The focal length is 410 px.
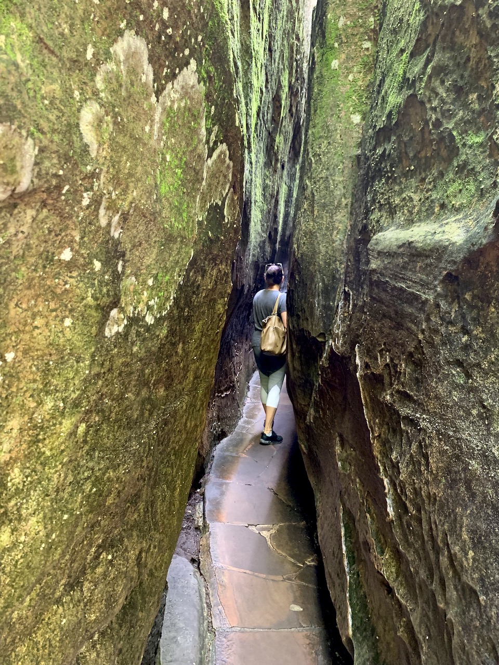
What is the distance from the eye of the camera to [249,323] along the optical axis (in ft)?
21.0

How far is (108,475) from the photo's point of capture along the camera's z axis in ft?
3.84

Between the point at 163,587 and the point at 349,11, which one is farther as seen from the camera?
the point at 349,11

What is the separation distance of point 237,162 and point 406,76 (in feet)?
3.17

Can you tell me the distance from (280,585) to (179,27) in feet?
9.84

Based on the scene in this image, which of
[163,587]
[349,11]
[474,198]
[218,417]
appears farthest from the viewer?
[218,417]

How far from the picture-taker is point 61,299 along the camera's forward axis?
2.97ft

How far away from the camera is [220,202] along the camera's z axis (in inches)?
65.9

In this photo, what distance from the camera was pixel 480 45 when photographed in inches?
57.2

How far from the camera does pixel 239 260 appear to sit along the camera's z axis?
420 centimetres

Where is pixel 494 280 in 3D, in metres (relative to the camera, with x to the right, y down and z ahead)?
(0.69, -0.15, 1.17)

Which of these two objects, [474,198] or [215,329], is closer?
[474,198]

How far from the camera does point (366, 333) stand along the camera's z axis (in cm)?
204

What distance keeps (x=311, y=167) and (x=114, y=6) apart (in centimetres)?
245

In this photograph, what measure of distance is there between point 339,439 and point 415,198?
1389mm

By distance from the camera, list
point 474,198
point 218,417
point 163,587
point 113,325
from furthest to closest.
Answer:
point 218,417
point 163,587
point 474,198
point 113,325

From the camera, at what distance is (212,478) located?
3.87m

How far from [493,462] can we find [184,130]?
4.30 ft

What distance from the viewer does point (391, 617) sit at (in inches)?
63.9

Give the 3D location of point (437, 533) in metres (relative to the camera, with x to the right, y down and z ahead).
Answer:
(0.59, 0.63, 1.30)

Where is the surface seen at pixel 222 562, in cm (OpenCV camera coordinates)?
(-19, 160, 287)

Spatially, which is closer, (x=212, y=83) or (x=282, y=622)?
(x=212, y=83)

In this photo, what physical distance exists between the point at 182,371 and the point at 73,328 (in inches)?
26.6
